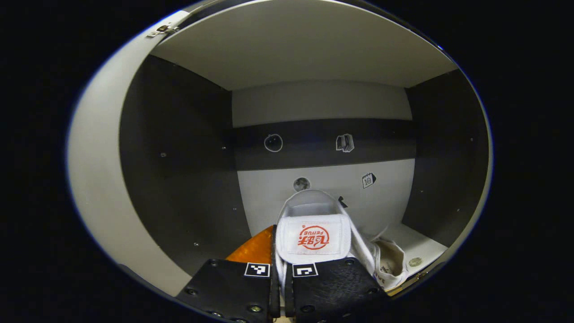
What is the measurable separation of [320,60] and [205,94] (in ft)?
0.720

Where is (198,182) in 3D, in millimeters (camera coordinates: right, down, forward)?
(-136, 34, 193)

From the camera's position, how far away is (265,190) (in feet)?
1.102

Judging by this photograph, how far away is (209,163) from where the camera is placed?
229 mm

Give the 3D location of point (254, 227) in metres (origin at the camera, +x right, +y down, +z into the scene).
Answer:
(-0.088, 0.206, 0.362)

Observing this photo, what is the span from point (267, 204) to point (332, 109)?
0.975ft

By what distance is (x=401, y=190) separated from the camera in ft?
1.015

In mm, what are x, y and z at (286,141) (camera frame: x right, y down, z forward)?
(2, -55, 307)

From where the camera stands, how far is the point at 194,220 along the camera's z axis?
0.548ft

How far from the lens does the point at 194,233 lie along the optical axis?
15.9cm

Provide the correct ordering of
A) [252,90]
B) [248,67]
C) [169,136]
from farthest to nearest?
[252,90]
[248,67]
[169,136]

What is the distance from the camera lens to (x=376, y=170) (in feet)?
1.009

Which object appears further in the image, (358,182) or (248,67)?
(358,182)

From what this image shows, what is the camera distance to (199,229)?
173 millimetres

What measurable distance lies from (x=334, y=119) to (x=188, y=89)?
0.293 meters

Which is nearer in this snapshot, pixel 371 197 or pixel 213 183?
pixel 213 183

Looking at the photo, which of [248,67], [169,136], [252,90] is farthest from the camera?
[252,90]

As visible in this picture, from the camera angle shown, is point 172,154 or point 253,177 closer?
point 172,154

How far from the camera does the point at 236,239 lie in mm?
280

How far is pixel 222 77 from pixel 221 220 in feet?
1.046

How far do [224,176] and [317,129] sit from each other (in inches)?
8.97

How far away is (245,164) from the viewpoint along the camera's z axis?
32.6 cm

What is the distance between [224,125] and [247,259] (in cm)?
28.5
